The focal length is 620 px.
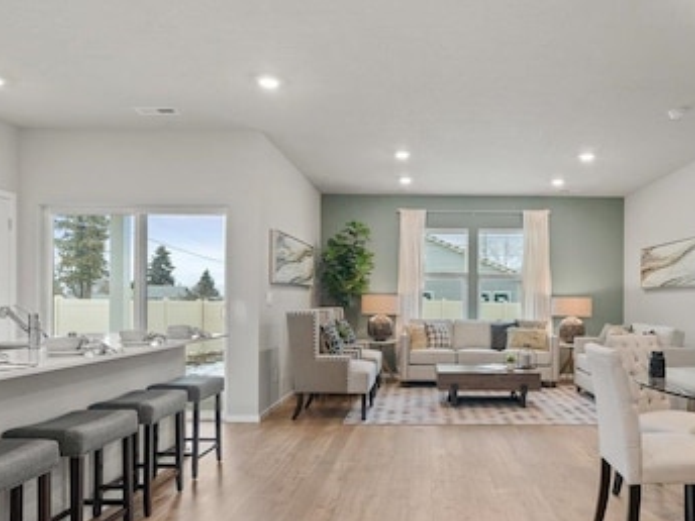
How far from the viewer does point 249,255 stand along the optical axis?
5.83 m

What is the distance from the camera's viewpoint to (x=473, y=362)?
765 centimetres

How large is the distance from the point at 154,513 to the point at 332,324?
11.0 feet

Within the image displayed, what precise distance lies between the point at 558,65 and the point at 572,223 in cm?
543

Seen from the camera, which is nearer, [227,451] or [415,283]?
[227,451]

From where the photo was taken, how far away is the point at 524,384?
20.3 ft

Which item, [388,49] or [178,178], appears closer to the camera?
[388,49]

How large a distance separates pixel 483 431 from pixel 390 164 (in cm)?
328

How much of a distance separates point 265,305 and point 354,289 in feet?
9.22

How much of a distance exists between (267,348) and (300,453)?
1705mm

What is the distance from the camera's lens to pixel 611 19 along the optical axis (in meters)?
3.26

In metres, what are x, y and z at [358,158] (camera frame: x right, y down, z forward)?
(0.15, -1.09, 6.90)

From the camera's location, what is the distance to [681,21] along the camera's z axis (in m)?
3.23

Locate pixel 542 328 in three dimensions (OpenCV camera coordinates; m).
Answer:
(2.63, 0.91, 8.09)

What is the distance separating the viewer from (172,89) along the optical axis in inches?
189

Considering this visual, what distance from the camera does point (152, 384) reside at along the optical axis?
13.5ft

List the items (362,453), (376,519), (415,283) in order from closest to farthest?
1. (376,519)
2. (362,453)
3. (415,283)

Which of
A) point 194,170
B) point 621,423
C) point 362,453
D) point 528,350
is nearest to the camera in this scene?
point 621,423

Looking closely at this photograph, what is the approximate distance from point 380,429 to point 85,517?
2.58m

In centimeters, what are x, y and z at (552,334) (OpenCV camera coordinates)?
(282, 101, 821)

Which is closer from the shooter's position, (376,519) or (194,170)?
(376,519)

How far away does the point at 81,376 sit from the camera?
3310 mm

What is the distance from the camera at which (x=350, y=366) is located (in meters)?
5.92
